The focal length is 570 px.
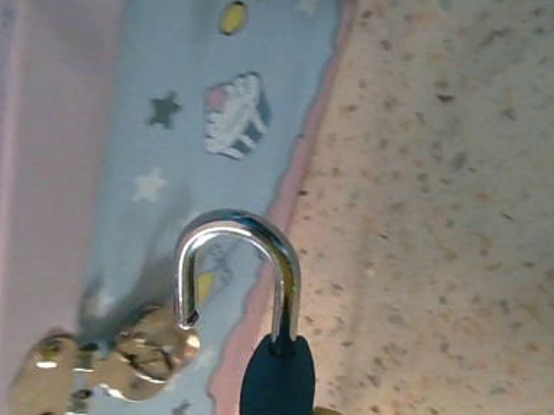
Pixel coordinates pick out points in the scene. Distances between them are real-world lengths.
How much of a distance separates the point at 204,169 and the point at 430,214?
4.8 centimetres

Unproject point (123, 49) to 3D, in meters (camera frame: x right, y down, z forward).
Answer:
(-0.022, -0.023, 0.083)

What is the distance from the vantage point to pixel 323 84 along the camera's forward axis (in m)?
0.126

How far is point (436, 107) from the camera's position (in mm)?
115

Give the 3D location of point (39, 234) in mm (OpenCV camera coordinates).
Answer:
(-36, 4, 85)

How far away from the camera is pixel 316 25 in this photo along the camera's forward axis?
0.116 meters

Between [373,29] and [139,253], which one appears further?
[373,29]

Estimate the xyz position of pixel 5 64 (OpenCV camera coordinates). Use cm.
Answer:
(-3.5, -1.8, 7.3)

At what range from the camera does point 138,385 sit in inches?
4.53

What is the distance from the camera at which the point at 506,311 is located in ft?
0.361

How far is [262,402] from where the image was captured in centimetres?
8.4

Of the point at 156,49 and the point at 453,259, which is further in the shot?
the point at 453,259

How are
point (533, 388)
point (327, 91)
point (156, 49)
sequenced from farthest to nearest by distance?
point (327, 91), point (533, 388), point (156, 49)

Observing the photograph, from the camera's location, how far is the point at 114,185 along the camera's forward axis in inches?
3.61

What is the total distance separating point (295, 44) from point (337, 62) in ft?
0.053

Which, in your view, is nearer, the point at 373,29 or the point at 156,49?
the point at 156,49

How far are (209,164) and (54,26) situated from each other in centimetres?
4.0

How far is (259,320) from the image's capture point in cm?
13.8

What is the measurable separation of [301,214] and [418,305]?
0.036 metres

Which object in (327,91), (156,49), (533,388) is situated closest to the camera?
(156,49)

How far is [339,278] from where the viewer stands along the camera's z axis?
0.441ft

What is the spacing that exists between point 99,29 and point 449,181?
7.2cm

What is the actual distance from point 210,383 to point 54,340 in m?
0.048
